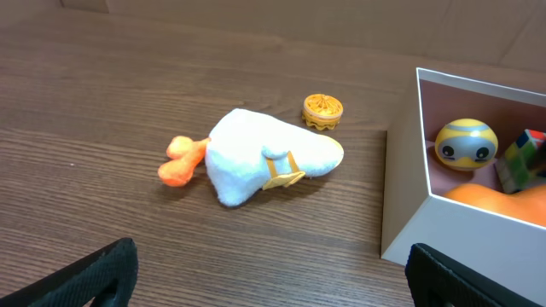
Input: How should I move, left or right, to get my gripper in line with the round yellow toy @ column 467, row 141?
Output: right
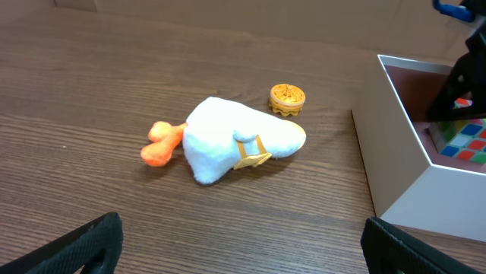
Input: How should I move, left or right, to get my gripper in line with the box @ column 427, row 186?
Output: right
